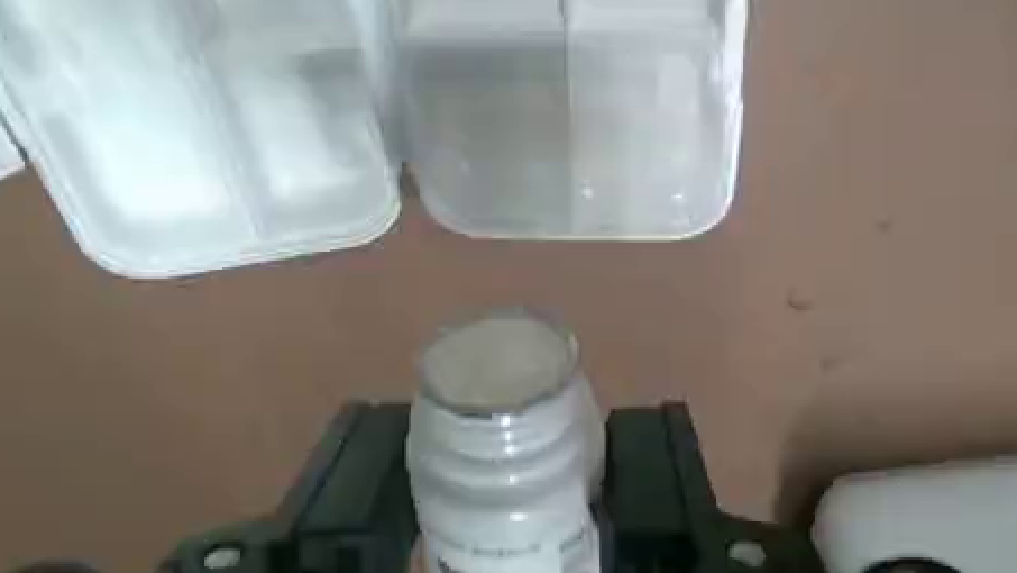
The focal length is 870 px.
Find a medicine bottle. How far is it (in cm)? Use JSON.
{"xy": [497, 502], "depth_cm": 11.6}
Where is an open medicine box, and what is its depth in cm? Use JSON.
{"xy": [569, 5], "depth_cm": 17.8}
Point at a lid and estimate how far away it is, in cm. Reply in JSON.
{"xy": [138, 25], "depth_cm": 17.6}
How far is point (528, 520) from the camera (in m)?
0.118
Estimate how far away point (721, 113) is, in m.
0.188
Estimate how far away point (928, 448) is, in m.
0.326
